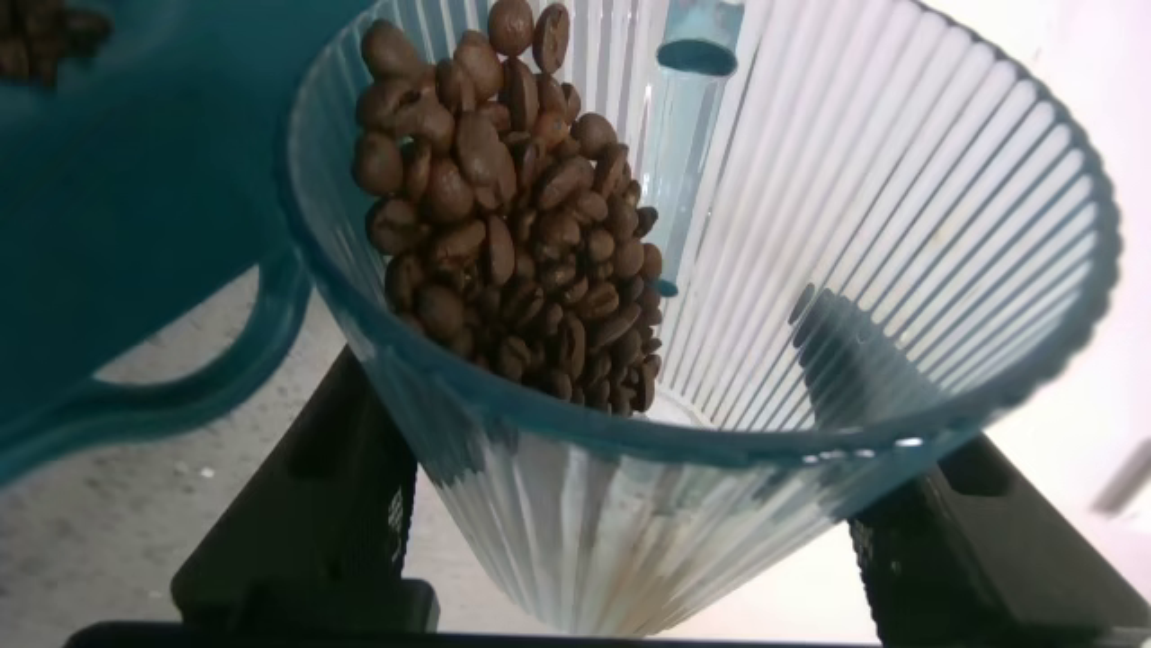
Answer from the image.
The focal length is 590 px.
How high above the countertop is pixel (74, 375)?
About 2.6 inches
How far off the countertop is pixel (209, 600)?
About 4.7 inches
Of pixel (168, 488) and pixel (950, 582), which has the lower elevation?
Pixel (168, 488)
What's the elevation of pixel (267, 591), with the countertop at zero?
About 4.9 inches
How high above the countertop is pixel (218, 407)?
About 2.9 inches
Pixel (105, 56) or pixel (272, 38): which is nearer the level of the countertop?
Pixel (105, 56)
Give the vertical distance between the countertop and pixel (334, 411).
About 4.3 inches
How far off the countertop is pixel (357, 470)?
About 4.7 inches
